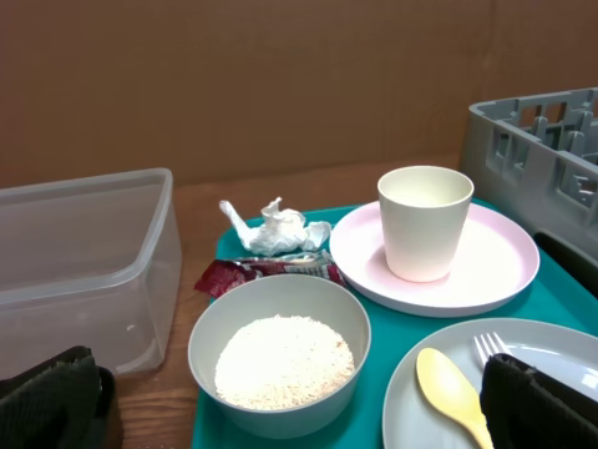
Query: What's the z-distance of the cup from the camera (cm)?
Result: About 36.2 centimeters.
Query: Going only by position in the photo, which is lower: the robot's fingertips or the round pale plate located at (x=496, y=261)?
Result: The robot's fingertips.
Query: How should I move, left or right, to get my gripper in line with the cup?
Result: Right.
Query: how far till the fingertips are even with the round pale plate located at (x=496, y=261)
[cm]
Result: About 25.0 centimeters.
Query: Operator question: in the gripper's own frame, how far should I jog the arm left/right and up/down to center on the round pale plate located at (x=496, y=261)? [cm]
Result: Right: 19.0 centimeters, down: 12.1 centimeters.
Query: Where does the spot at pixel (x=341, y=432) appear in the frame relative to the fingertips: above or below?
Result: Below.
